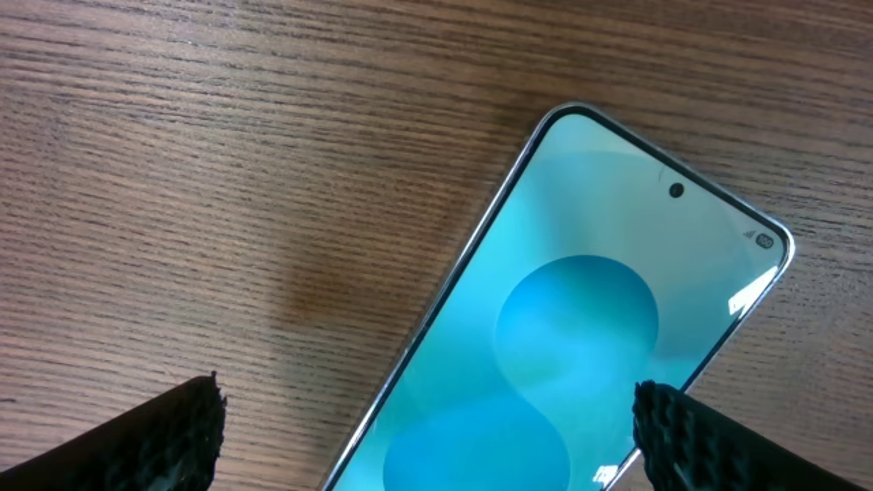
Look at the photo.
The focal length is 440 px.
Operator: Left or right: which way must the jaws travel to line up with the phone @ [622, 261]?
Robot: From the hand's current position, the phone @ [622, 261] is to the right.
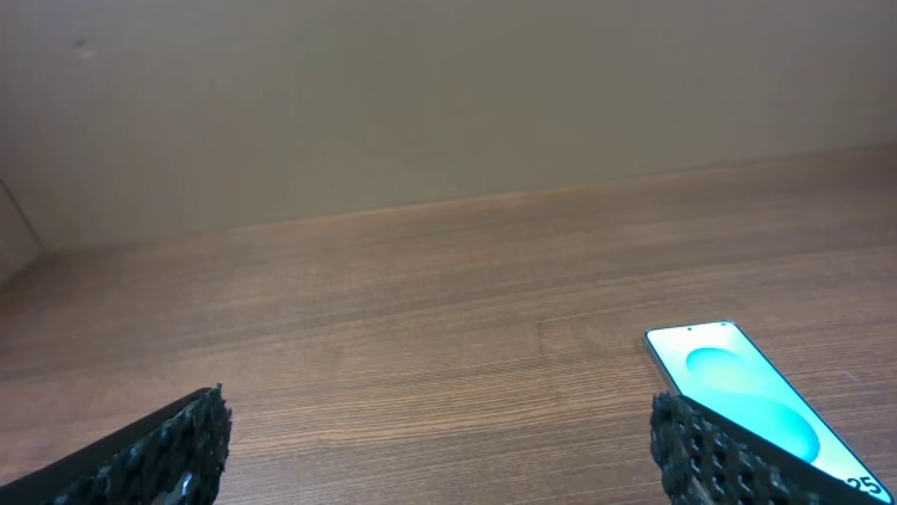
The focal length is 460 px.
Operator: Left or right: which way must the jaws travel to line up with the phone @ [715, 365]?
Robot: From the hand's current position, the phone @ [715, 365] is to the right.
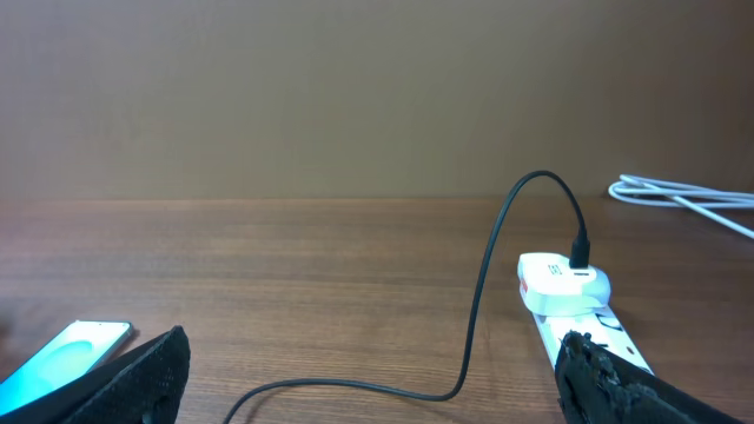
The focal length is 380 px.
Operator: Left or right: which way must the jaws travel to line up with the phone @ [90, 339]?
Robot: From the hand's current position, the phone @ [90, 339] is to the left.
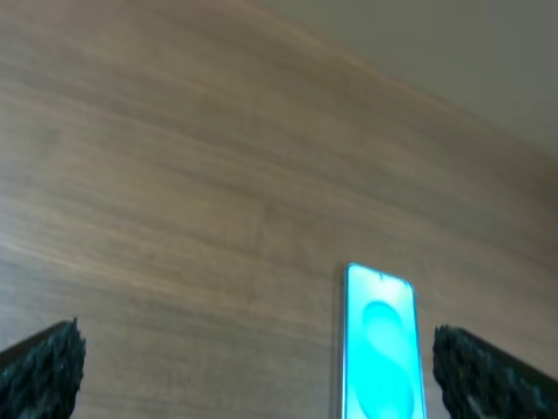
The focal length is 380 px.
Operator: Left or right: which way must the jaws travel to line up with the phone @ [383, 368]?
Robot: From the hand's current position, the phone @ [383, 368] is to the right.
